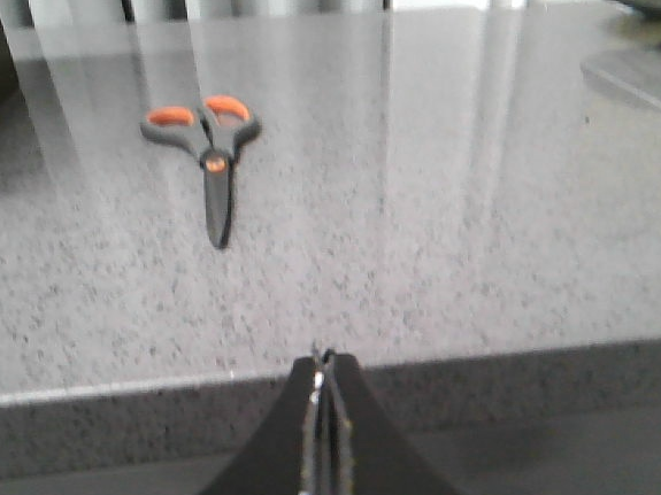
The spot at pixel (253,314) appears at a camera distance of 23 cm.
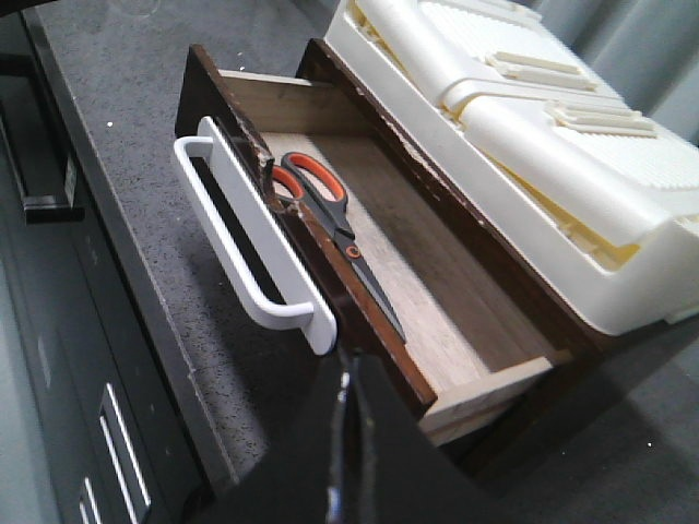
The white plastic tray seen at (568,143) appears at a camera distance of 31 cm.
